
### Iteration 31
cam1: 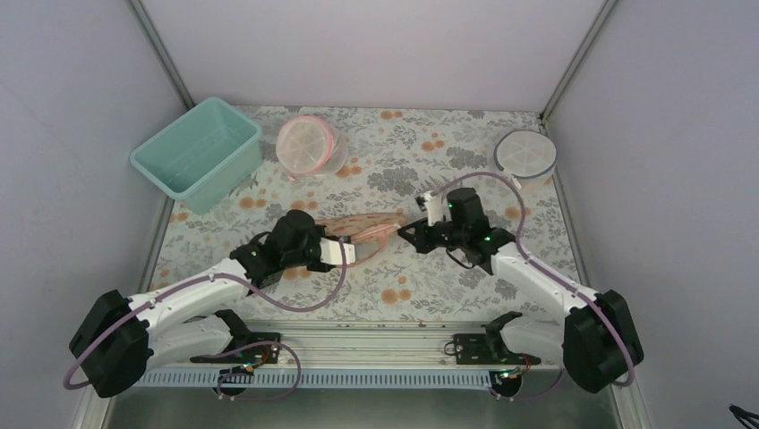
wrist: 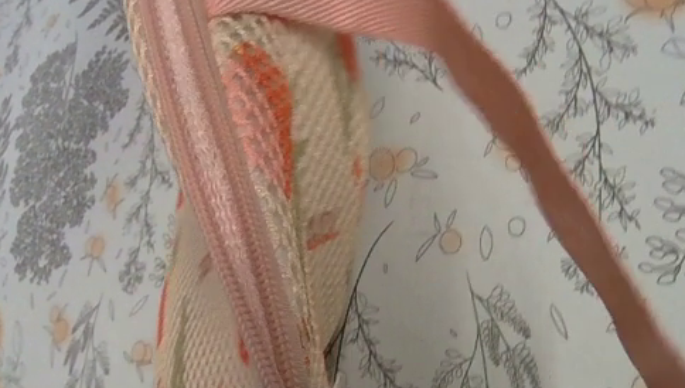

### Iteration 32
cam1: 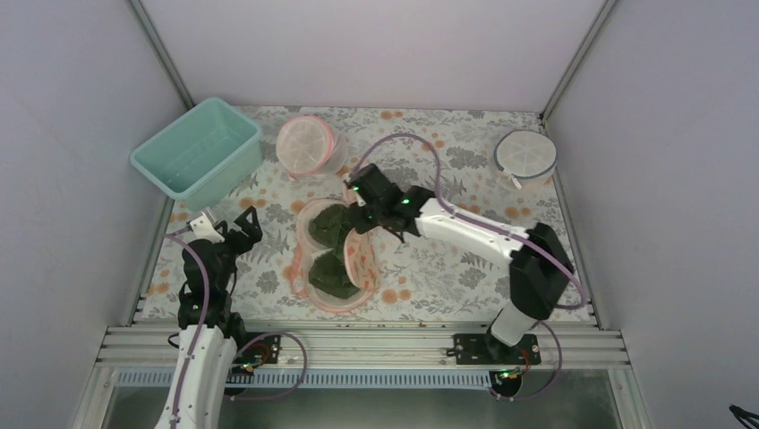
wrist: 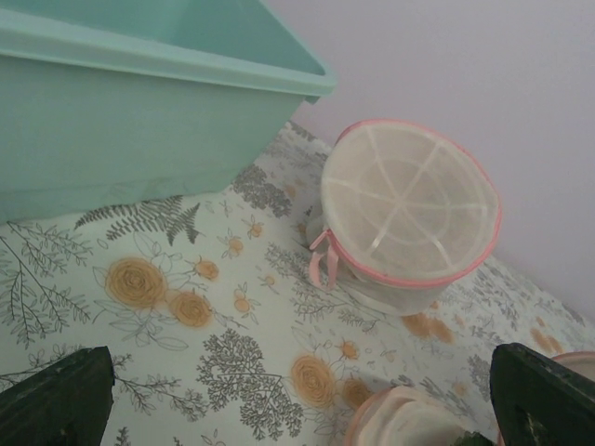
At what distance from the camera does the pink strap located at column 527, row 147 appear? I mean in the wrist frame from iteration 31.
It's about 21.6 centimetres away.

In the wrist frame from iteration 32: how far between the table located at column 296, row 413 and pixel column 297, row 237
Approximately 17.6 centimetres.

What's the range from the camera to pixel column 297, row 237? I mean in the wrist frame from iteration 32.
It's 40.5 centimetres away.

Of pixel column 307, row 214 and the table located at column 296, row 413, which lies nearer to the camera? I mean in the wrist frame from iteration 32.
The table located at column 296, row 413 is in front.

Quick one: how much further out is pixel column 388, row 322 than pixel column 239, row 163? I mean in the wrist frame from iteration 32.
Approximately 5.6 centimetres.

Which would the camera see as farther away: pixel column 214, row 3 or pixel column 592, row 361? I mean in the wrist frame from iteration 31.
The farther one is pixel column 592, row 361.

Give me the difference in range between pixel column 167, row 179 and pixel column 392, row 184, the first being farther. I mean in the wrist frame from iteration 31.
Pixel column 167, row 179 sits 6.0 centimetres further back.

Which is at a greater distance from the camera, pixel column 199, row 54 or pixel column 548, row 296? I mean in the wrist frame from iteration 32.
It's pixel column 548, row 296.

